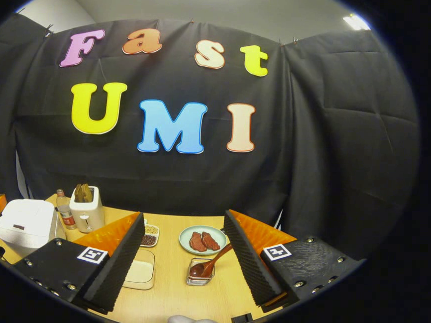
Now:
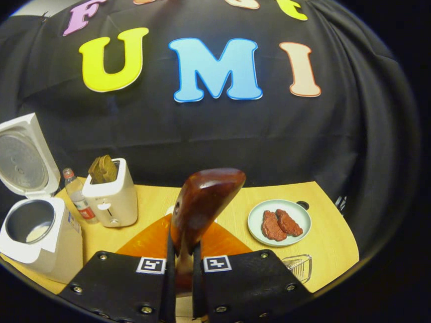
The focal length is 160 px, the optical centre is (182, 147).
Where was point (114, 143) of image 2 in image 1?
[89, 172]
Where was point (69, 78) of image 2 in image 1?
[60, 113]
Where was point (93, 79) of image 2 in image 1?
[79, 121]
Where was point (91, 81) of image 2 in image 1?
[78, 122]
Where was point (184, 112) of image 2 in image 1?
[144, 158]
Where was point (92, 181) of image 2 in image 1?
[76, 200]
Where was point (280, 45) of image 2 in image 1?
[228, 106]
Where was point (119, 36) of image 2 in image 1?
[104, 86]
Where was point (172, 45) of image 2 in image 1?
[142, 104]
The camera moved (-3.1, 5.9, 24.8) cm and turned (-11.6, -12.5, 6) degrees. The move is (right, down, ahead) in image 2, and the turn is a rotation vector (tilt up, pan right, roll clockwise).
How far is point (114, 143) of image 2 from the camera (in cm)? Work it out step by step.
Match in image 1: (89, 172)
Lens distortion: too large to triangulate
Depth by eye ≈ 67.2 cm
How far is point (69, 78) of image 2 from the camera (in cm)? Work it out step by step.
Match in image 1: (60, 113)
Lens distortion: too large to triangulate
Depth by eye ≈ 55.4 cm
